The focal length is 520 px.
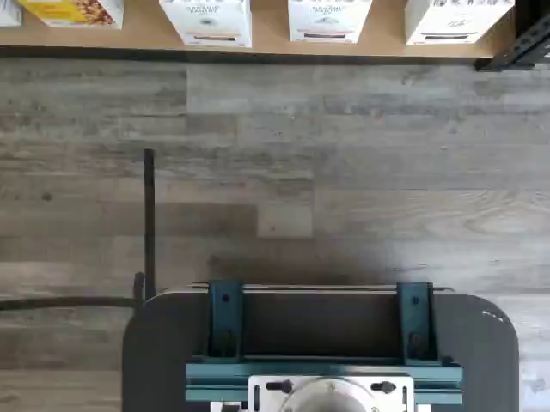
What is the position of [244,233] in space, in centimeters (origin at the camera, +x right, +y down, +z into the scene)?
(-7.3, 3.4, 99.3)

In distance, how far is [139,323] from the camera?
2.075 feet

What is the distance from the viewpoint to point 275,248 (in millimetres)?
990

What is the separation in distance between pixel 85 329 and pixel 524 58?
3.121ft

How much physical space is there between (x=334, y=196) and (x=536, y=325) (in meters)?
0.45

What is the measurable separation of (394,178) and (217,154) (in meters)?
0.34

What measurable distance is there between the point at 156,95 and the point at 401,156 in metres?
0.48

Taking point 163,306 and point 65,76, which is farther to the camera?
point 65,76

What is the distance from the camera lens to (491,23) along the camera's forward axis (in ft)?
2.69

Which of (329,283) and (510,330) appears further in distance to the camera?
(329,283)

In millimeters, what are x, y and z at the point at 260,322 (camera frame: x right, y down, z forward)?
(-27, 132, 639)

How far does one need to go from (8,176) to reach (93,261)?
233 millimetres

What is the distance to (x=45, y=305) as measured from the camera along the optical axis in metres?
1.00

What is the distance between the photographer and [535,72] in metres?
0.99

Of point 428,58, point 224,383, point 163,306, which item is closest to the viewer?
point 224,383

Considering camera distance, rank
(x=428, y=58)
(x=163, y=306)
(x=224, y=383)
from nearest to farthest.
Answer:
(x=224, y=383), (x=163, y=306), (x=428, y=58)

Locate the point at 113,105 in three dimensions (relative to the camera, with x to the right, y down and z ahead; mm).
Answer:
(-326, -212, 1001)

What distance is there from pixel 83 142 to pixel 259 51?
38.0 centimetres

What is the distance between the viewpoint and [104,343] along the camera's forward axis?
3.250 ft

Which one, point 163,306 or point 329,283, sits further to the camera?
point 329,283

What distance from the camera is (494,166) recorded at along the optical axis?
98.7cm

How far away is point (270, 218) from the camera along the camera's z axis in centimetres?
99.1

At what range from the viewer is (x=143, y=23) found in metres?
0.93
